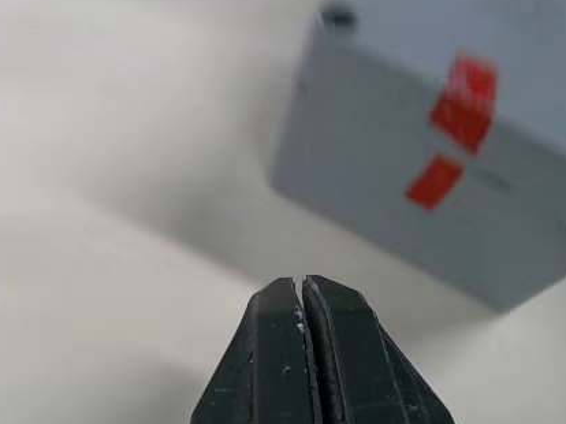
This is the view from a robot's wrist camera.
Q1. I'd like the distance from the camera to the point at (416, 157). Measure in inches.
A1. 4.7 inches

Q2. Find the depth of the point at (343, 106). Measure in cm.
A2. 11.6 centimetres

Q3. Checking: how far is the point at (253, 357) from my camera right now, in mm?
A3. 69 millimetres

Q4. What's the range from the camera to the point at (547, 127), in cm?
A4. 10.5 centimetres

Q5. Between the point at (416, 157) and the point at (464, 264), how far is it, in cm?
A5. 3.7 centimetres

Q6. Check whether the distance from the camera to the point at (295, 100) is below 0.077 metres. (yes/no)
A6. no

